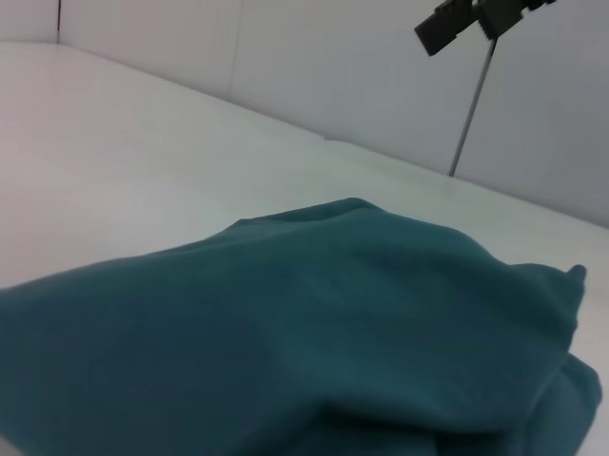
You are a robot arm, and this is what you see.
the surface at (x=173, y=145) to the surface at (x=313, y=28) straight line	0.307 metres.
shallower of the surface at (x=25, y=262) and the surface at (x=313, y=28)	The surface at (x=25, y=262).
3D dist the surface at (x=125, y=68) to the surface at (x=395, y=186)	0.563 metres.
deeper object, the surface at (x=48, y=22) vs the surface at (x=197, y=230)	The surface at (x=48, y=22).
